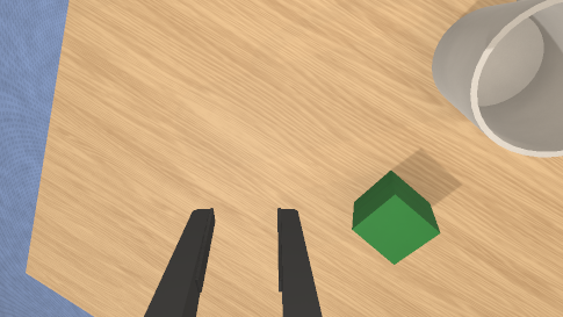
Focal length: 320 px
Input: how far in front of the tool tip is the block at <394, 218>, along the approach
Give it in mm. Just the number.
Output: 103
Input: Along the approach direction, how far must the gripper still advance to reach the mug at <549, 64> in mm? Just the number.
Output: 141
Input: Approach-axis distance from fingertips to point <547, 159>, please. Give it in mm. Just the number.
Output: 131
Input: Say whether the mug at <549, 64> is left of the gripper.
Output: no
Input: How far should you strafe to line up with the block at <394, 218> in mm?
Output: 111 to the right
